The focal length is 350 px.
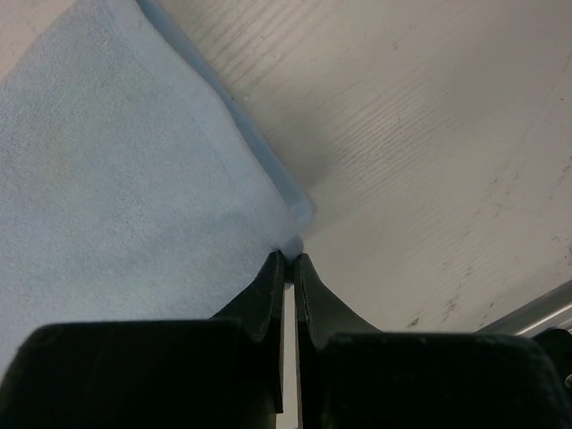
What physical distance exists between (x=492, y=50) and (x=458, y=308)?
14.7 centimetres

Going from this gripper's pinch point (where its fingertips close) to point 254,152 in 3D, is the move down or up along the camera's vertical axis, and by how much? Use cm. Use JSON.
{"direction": "up", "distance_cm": 5.3}

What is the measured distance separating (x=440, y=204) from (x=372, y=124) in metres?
0.06

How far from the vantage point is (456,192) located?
19.1cm

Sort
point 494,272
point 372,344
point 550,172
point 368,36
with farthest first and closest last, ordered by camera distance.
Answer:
point 494,272 → point 550,172 → point 368,36 → point 372,344

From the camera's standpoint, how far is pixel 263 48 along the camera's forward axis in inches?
6.58

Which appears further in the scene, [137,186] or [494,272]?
[494,272]

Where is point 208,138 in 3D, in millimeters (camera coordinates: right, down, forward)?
(-43, -42, 181)

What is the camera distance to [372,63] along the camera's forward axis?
0.17 metres

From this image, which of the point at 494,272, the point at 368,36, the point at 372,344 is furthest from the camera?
the point at 494,272

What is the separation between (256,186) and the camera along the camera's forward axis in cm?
18.7

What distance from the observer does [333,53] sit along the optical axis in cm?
16.7

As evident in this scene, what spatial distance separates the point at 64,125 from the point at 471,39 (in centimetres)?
20.3

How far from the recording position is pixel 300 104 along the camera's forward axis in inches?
6.93

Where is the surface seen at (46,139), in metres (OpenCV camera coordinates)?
(-0.126, -0.041, 0.178)

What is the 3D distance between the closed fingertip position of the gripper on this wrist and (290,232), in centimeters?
3.6

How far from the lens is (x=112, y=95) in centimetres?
17.1

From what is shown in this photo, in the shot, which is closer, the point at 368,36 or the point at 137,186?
the point at 368,36

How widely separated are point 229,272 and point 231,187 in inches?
2.00

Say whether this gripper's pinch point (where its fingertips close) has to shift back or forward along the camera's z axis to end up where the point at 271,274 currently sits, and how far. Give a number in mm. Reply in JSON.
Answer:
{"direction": "back", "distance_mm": 34}

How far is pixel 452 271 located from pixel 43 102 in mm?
239

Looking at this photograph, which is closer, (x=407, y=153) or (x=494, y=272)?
(x=407, y=153)

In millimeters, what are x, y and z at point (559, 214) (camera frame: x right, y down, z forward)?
(149, -3, 195)

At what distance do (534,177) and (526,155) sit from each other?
0.01m

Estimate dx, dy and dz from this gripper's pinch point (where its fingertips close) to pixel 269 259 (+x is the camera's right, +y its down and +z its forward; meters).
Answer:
(-0.008, -0.003, -0.015)

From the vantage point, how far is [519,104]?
0.571ft

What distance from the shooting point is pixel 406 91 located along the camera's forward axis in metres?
0.17
